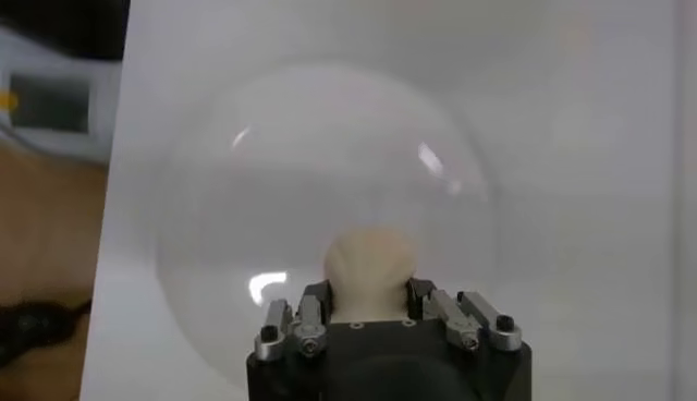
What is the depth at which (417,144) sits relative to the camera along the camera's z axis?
36.2 cm

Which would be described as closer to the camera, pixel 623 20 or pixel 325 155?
pixel 325 155

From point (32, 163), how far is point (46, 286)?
339 mm

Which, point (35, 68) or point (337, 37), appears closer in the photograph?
point (337, 37)

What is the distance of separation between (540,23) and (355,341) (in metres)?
0.422

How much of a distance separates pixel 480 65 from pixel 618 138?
0.180 m

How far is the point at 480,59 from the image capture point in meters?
0.389

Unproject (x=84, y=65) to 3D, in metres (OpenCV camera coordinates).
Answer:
(-0.596, -0.315, 0.791)

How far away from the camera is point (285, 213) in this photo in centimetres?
34.6

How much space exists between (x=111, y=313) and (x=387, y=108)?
32.1cm

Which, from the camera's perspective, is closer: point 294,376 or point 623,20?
point 294,376

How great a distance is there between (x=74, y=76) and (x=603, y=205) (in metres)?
1.021

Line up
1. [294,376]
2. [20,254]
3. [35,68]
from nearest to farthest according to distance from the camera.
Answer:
[294,376] → [35,68] → [20,254]

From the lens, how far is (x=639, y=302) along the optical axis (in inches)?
15.52

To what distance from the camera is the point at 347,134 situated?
0.355 meters

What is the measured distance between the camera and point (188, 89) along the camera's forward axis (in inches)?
13.57

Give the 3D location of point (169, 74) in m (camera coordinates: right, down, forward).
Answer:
(-0.176, -0.128, 0.343)

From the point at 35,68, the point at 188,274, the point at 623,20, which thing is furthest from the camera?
the point at 35,68

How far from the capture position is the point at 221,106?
0.347 m

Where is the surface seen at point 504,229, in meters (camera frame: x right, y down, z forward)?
(0.162, 0.023, 0.379)

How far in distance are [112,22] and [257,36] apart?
0.675m

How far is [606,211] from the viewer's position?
39.6 cm

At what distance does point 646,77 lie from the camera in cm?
41.4
